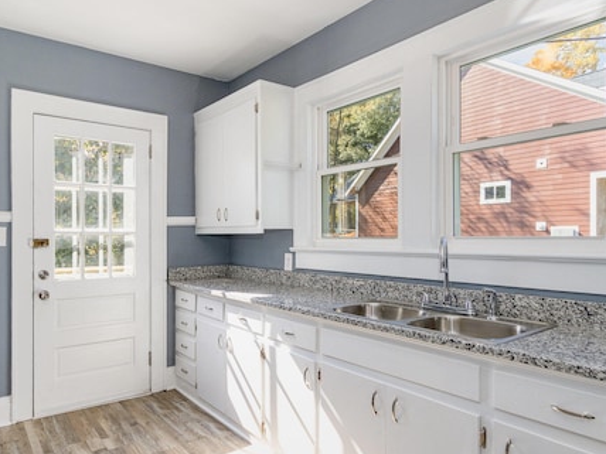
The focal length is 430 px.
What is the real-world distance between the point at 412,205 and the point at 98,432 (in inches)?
91.4

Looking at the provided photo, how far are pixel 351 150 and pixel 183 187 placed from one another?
1451mm

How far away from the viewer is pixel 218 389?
2769 mm

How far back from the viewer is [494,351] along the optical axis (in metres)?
1.45

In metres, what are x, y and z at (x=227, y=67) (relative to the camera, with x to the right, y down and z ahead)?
(-0.62, -1.28, 3.45)

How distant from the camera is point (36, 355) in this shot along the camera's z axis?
2686 mm

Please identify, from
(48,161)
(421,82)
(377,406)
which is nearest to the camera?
(377,406)

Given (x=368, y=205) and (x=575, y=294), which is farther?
(x=368, y=205)

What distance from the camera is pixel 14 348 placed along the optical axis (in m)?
2.60

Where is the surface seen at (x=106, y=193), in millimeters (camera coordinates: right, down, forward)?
(-1441, -249, 3020)

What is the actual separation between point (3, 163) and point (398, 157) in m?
2.47

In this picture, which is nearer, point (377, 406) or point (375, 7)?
point (377, 406)

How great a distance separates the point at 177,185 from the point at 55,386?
173 cm

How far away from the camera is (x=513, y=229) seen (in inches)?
83.9

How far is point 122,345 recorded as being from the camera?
3.08 metres

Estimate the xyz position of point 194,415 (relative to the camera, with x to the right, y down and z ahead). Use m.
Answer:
(-0.75, 1.30, 2.88)

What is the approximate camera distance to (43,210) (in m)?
2.72

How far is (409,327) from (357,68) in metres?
1.61

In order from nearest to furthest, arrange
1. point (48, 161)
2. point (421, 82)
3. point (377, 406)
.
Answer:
point (377, 406)
point (421, 82)
point (48, 161)

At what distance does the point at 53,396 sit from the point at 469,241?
9.12 ft

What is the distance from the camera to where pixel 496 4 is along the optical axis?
2.07 metres

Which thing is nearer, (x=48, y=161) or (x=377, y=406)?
(x=377, y=406)

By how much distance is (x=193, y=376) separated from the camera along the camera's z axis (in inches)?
121
